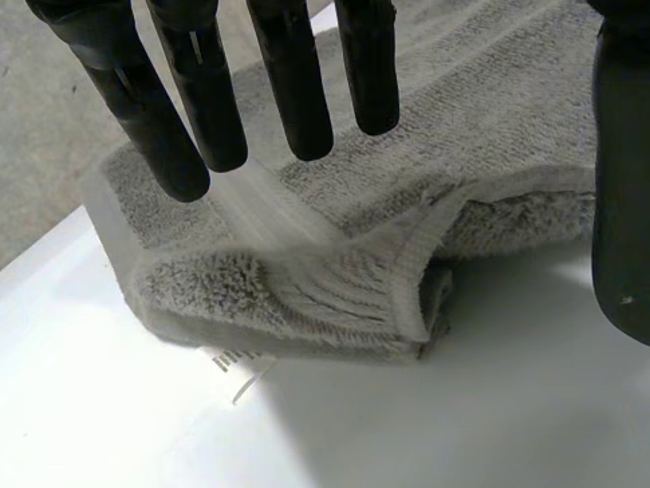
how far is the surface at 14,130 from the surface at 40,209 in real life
9.2 centimetres.
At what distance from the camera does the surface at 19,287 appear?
52.4 centimetres.
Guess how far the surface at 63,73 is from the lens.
61.8 centimetres.
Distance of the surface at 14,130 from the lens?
61.3 centimetres.
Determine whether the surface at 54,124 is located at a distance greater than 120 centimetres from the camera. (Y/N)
N.
